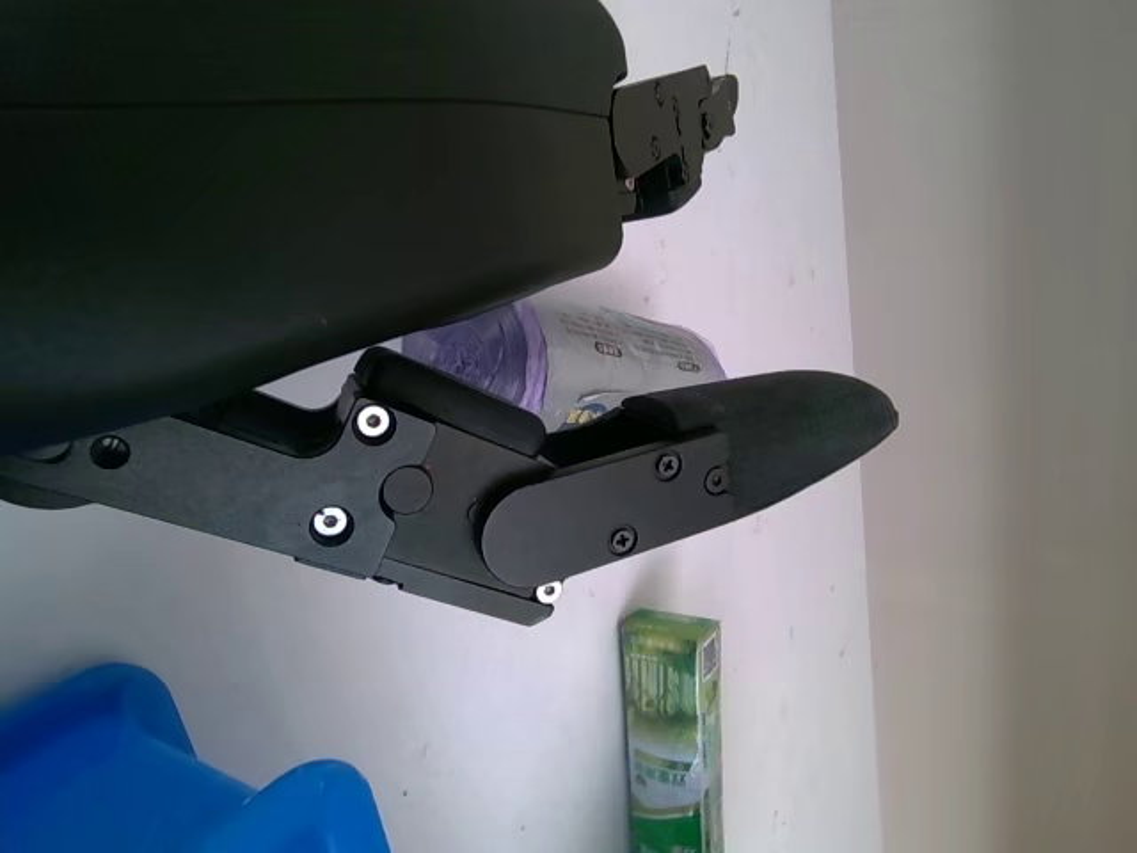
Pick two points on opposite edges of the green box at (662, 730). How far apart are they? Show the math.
Actual span ~ 3.6 cm
Opposite edges: (625, 731), (719, 729)
Span in pixels = sqrt((719 - 625)**2 + (731 - 729)**2) = 94 px
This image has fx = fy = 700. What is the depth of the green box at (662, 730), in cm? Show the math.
Distance from the camera = focal length * actual span / span in pixels = 700 * 3.6 / 94 = 26.8 cm
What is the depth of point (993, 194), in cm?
41.3
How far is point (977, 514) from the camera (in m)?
0.469
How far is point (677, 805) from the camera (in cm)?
26.3
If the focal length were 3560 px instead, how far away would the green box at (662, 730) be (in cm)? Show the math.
Distance from the camera = focal length * actual span / span in pixels = 3560 * 3.6 / 94 = 136.3 cm
